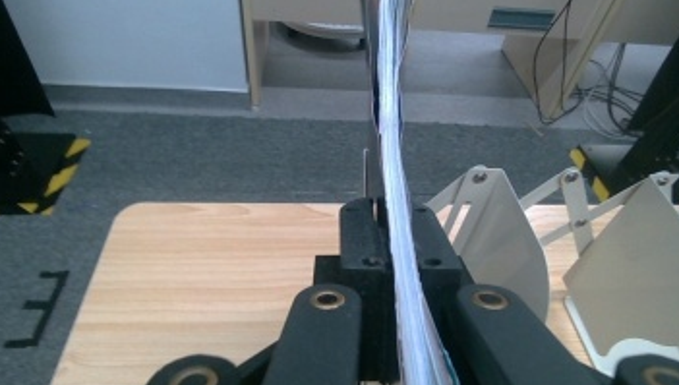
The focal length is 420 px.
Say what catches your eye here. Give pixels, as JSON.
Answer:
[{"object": "magazine", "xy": [391, 93]}]

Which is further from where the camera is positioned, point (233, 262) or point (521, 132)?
point (521, 132)

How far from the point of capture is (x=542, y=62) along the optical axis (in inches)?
65.31

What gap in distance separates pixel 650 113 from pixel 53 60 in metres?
2.00

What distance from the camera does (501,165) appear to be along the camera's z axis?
148.7cm

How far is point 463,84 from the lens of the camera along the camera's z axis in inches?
72.43

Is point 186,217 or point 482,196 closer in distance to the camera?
point 482,196

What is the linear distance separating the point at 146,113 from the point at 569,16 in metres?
1.51

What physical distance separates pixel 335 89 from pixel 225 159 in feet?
1.89

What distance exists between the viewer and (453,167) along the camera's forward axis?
146.1 centimetres

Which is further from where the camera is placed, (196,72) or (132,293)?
(196,72)

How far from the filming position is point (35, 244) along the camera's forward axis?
112.7 centimetres

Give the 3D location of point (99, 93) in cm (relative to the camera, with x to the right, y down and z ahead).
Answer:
(-86.7, -35.6, 152.3)

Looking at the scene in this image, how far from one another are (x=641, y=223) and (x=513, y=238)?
112 mm

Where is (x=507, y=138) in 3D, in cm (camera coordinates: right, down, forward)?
(64.0, -20.5, 160.1)

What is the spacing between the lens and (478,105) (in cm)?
173.6

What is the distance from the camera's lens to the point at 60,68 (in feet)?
4.78

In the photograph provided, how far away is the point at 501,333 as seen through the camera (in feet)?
0.20
